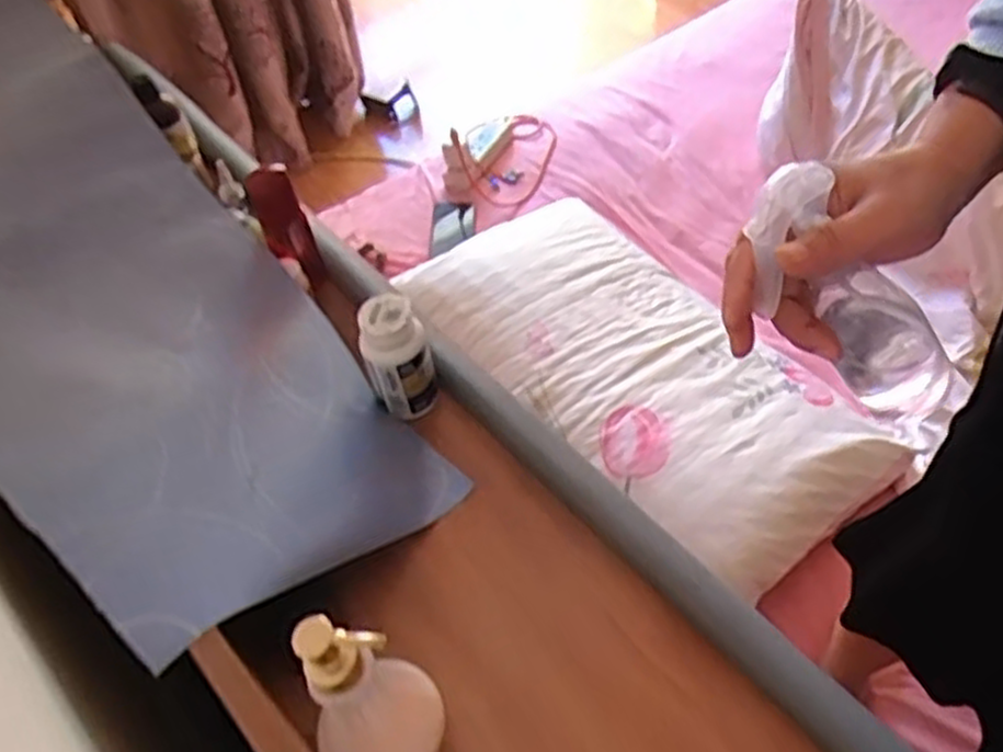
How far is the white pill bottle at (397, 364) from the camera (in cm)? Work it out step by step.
Opposite edges: (380, 294), (416, 419)
Physical size ≈ 10.5 cm
Apparent size = sqrt((416 - 380)^2 + (419 - 294)^2) = 130 px
Focal length ≈ 840 px
Depth = focal length * physical size / apparent size = 840 * 10.5 / 130 = 67.8 cm
